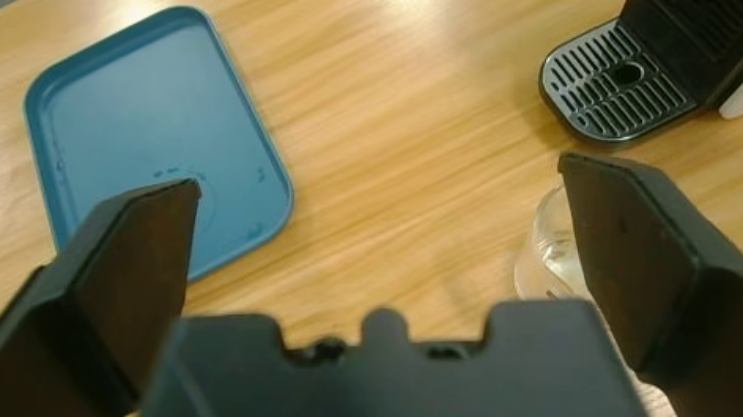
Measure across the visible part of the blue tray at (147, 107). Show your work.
Physical size: about 17.0 cm
Edge pixels: (48, 210), (252, 108)
Size in pixels = sqrt((252 - 48)^2 + (210 - 108)^2) = 228 px
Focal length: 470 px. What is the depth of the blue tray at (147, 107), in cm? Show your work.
Distance from the camera = focal length * physical size / size in pixels = 470 * 17.0 / 228 = 35.0 cm
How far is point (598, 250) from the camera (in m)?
0.104
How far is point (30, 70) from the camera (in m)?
0.412
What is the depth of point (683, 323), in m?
0.078
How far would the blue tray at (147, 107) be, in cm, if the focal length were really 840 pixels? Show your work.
Distance from the camera = focal length * physical size / size in pixels = 840 * 17.0 / 228 = 62.6 cm
